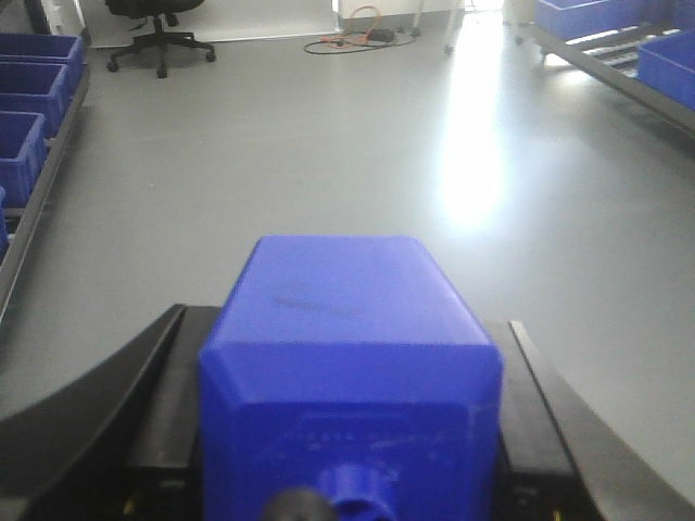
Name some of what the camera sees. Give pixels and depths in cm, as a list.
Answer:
- large blue bin (668, 65): 210.0 cm

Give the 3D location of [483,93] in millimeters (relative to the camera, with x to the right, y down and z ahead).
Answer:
(779, -739, 2800)

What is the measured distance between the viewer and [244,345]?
8.0 cm

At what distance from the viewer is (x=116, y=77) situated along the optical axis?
124.66 inches

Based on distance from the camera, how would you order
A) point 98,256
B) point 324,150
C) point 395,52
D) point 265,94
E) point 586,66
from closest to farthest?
point 98,256 → point 324,150 → point 586,66 → point 265,94 → point 395,52

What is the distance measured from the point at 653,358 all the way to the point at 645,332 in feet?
0.30

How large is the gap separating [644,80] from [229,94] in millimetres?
1966

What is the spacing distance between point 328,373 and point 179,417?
2.8cm

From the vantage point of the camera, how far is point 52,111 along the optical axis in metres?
1.96

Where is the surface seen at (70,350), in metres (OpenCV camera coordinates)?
(-0.696, 0.302, 1.428)

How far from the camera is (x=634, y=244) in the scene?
5.656 feet

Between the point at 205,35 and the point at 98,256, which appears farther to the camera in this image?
the point at 205,35

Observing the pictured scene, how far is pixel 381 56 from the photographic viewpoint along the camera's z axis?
131.22 inches

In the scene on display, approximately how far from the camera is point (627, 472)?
0.07 metres

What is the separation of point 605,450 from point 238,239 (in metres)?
1.77

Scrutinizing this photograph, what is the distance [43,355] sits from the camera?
1.41 m

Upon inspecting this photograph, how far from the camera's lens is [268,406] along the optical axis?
0.07 metres

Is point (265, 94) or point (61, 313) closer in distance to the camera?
point (61, 313)
